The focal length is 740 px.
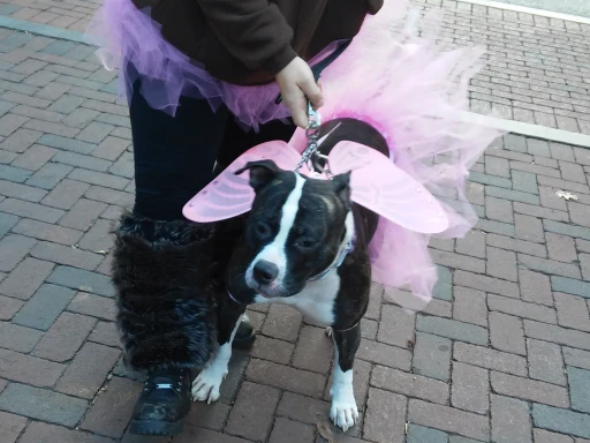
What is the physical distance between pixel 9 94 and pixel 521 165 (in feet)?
11.7

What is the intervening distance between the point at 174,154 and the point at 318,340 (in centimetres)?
132

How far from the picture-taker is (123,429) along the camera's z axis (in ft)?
9.14

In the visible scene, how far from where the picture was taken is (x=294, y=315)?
3517 mm

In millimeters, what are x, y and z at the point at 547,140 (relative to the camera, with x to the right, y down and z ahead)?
(1889, -607, 5677)

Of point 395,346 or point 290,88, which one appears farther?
point 395,346

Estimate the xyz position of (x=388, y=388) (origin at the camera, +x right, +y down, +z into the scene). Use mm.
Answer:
(404, 719, 3209)

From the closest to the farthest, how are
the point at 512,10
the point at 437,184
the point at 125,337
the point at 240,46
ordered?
the point at 240,46 → the point at 125,337 → the point at 437,184 → the point at 512,10

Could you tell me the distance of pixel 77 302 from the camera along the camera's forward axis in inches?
132

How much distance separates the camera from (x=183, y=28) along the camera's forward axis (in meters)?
2.25

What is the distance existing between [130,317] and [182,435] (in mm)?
529

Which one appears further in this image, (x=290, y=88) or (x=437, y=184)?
(x=437, y=184)

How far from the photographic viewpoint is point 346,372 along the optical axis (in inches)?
115

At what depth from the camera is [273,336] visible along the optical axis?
11.1 feet

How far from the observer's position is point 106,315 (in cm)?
331

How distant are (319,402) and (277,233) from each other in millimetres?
1115

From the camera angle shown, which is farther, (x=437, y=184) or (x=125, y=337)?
(x=437, y=184)

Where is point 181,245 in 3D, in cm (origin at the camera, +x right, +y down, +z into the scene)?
(-39, 8, 252)

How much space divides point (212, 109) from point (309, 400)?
1.34 meters

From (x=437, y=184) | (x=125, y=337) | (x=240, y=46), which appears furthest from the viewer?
(x=437, y=184)

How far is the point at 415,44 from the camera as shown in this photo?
3.19 m

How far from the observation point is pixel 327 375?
3.24 m

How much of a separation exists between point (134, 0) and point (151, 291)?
3.24ft
